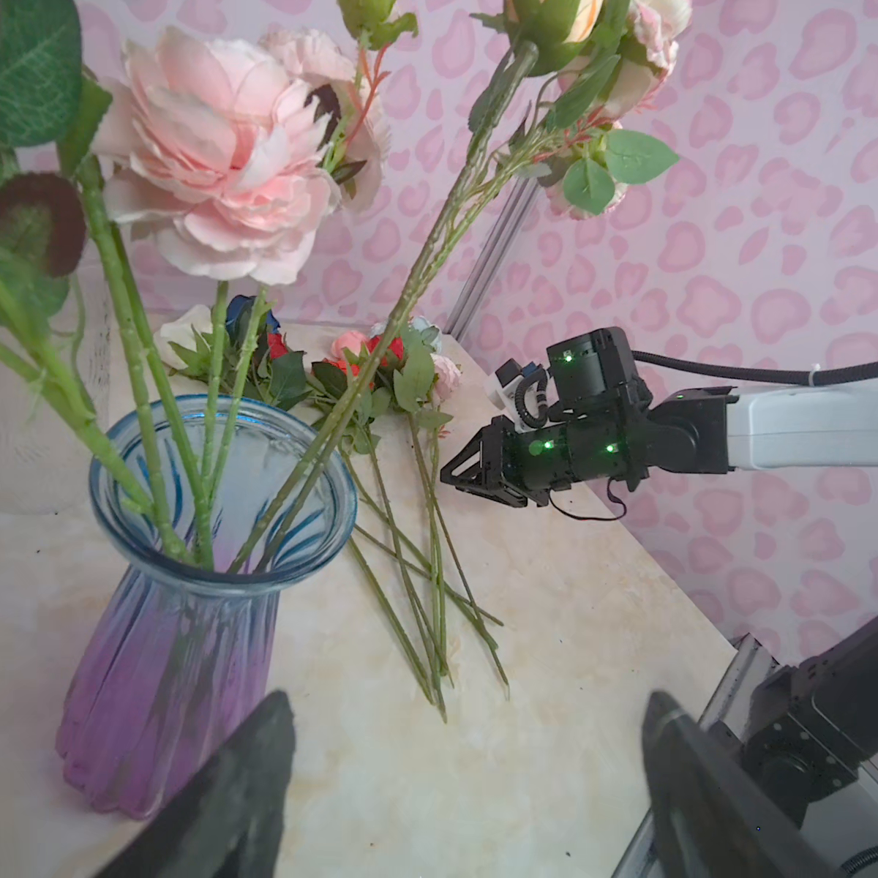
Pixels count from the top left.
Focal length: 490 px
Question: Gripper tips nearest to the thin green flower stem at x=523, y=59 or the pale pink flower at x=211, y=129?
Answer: the pale pink flower

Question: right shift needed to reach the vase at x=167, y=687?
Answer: no

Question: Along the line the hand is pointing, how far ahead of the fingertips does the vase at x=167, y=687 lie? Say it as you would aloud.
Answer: four inches

